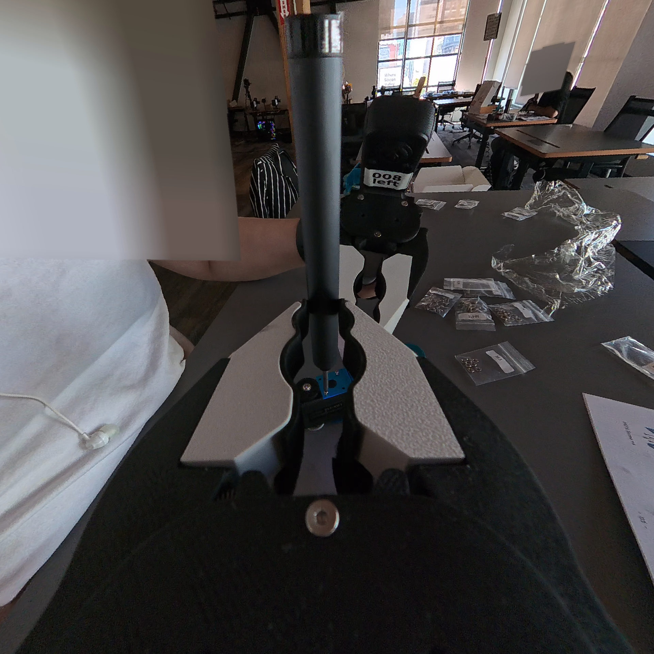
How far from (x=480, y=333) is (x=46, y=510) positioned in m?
0.41

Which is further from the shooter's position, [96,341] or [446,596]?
[96,341]

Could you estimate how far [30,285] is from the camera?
193 millimetres

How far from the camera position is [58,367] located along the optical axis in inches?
7.86

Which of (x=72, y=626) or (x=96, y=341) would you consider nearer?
(x=72, y=626)

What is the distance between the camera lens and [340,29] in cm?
7.7

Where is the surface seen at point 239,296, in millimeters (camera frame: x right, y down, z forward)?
(-128, -44, 403)

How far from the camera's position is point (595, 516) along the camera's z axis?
0.18 m

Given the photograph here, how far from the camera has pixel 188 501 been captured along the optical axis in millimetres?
56

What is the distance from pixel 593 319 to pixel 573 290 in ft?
0.18

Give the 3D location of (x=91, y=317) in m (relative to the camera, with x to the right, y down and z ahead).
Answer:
(-0.194, -0.008, 0.226)

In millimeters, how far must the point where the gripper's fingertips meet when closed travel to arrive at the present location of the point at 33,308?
209

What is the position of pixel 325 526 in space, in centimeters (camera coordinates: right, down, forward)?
(0.0, 3.9, 5.4)

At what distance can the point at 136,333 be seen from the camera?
0.869 ft

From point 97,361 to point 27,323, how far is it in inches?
2.01

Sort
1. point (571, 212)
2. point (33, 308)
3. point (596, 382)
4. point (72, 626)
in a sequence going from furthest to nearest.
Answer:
1. point (571, 212)
2. point (596, 382)
3. point (33, 308)
4. point (72, 626)

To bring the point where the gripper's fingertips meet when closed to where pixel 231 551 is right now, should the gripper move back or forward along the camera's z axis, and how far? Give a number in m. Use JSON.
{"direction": "back", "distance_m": 0.107}

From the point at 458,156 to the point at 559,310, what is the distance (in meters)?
5.94

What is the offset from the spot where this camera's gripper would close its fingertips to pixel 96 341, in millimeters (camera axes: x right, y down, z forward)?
(-189, 25, 73)

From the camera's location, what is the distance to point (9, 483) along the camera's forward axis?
0.17 meters

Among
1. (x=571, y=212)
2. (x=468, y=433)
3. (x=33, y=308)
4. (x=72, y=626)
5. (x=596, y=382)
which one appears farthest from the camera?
(x=571, y=212)

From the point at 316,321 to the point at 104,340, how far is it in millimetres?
205

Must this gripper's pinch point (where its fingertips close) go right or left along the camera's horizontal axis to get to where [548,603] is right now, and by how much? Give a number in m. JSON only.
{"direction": "right", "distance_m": 0.034}

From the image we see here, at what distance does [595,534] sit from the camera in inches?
6.99

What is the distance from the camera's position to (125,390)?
9.37 inches

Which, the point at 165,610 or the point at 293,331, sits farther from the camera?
the point at 293,331

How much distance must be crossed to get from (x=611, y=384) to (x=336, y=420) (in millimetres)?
261
